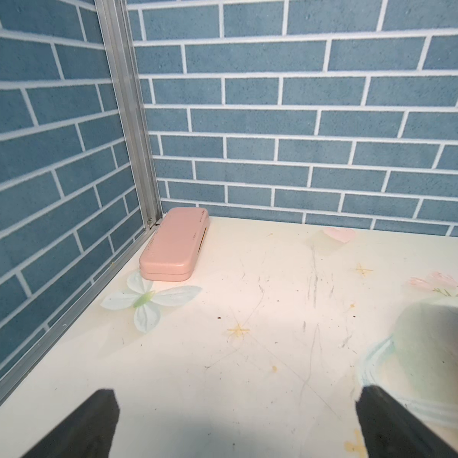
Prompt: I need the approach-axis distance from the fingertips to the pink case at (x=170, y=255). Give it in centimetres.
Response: 23cm in the pointing direction.

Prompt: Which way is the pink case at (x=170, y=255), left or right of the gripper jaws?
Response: Pretty sure it's left.

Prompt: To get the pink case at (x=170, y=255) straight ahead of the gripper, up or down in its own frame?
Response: Shift down.

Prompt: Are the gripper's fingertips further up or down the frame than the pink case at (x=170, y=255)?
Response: In the frame, the gripper's fingertips appear further down.

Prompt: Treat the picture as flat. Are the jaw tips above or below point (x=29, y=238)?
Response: In the picture, the jaw tips are below point (x=29, y=238).

